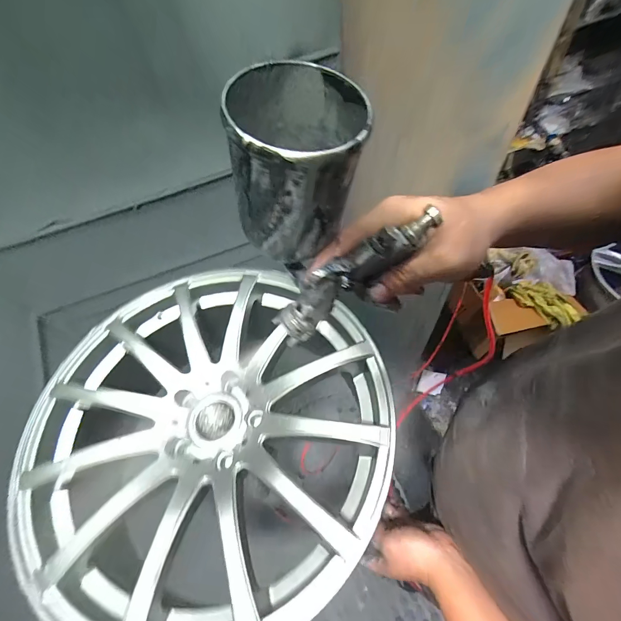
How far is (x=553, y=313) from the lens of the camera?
4.280 feet

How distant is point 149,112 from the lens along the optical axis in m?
0.801

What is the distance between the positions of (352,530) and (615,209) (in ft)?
1.368

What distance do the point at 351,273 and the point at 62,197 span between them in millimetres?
1129

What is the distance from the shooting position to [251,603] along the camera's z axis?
0.344m

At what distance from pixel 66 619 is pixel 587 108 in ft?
5.924

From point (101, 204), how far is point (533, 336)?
155.3 centimetres

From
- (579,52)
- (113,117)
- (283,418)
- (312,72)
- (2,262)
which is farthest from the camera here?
(579,52)

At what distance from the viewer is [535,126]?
1255mm

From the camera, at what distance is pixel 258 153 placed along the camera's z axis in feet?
0.540

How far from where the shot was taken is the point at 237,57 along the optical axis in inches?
24.09

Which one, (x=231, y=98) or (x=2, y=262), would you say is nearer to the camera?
(x=231, y=98)

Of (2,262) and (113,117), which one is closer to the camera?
(113,117)

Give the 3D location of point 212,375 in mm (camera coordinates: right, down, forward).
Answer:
(-149, 98, 518)

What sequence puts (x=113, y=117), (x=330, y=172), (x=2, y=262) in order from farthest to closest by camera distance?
(x=2, y=262), (x=113, y=117), (x=330, y=172)

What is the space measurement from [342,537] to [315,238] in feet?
1.054

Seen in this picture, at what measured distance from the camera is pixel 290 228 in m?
0.209

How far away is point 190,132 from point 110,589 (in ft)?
2.897

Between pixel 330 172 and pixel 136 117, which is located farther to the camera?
pixel 136 117

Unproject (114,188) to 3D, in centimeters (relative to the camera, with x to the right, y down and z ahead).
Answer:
(-58.4, -36.3, 102.0)

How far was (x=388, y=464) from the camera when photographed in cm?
39.9

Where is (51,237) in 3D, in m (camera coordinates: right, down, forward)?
(-0.838, -0.237, 1.105)

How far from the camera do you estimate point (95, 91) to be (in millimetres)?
749
